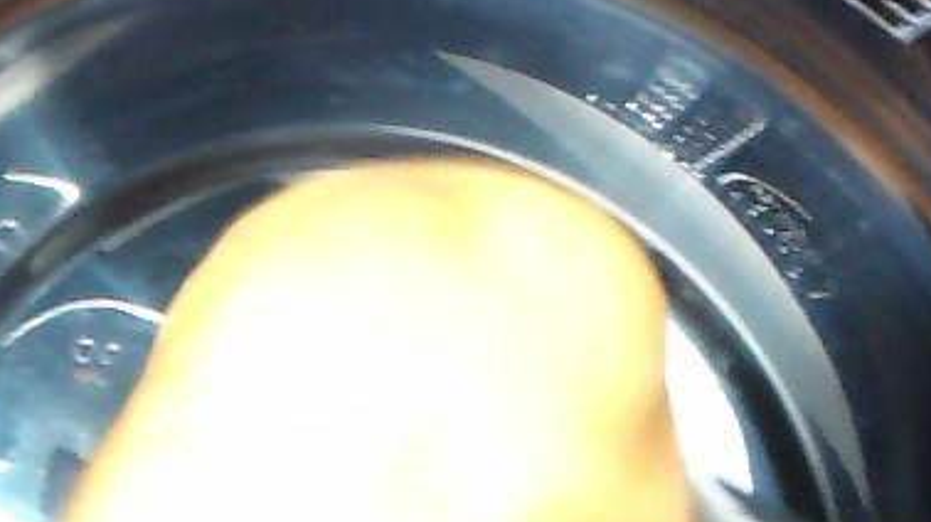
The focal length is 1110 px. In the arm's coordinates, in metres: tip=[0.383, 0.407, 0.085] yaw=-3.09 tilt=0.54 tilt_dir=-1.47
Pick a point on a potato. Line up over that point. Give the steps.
Potato: pixel (363, 520)
Where the gripper would land: (309, 486)
Error right in the image ≈ 0.005 m
Error up in the image ≈ -0.001 m
Image right, in the arm's axes = (cos(yaw), sin(yaw)) = (cos(-3.09), sin(-3.09)) = (-0.999, -0.052)
Image up, in the arm's axes = (-sin(yaw), cos(yaw)) = (0.052, -0.999)
Move = error right × image right + error up × image up = 0.005 × (-0.999, -0.052) + (-0.001) × (0.052, -0.999) = (-0.005, 0.001) m
New position = tip + move = (0.383, 0.407) + (-0.005, 0.001) = (0.378, 0.408) m
Length of the move = √((-0.005)² + 0.001²) = 0.005 m
Lined up before moving (within 0.02 m)? 0.005 < 0.02, so yes
